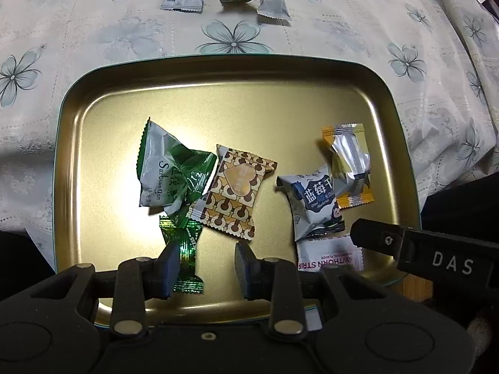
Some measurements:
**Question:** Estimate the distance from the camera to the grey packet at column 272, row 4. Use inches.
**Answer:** ~10.0 in.

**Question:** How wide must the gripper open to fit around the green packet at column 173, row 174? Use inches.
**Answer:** ~2.1 in.

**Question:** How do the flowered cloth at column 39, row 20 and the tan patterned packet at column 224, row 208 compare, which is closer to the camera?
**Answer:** The tan patterned packet.

